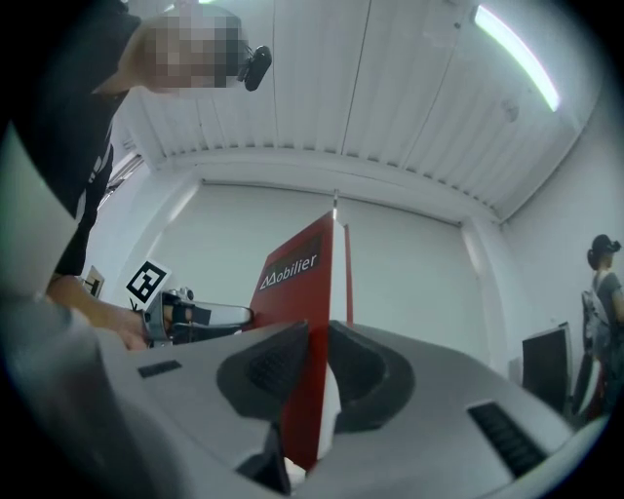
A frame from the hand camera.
**Are the camera and the point at (269, 139) more than 200cm apart? Return a boolean.**
False

**What's the camera depth reading for the point at (205, 203) (centimetres)?**
Depth: 134cm.

**Does the point at (420, 269) fall at a range of less than 50cm from the camera? Return a boolean.**
False

**So how far away from us is the point at (252, 167) in this picture (centimetres)?**
It's 144cm away.

**Not the pixel distance, the real one: how far is the point at (420, 269) from the point at (205, 203) (centimetres)?**
It comes to 227cm.

**Depth of the point at (189, 206) from the viewer (centimetres)?**
Around 131cm.

**Determine whether the point at (292, 170) is located at a distance greater than 78cm from the camera. Return a boolean.**
True

